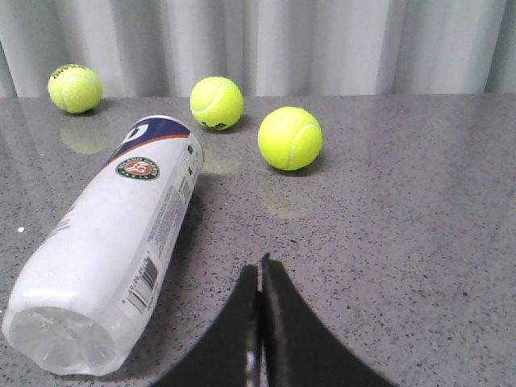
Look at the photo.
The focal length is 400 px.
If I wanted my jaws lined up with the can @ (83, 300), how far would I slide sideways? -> left 8.6 cm
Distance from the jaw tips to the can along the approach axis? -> about 6.2 cm
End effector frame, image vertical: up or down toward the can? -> down
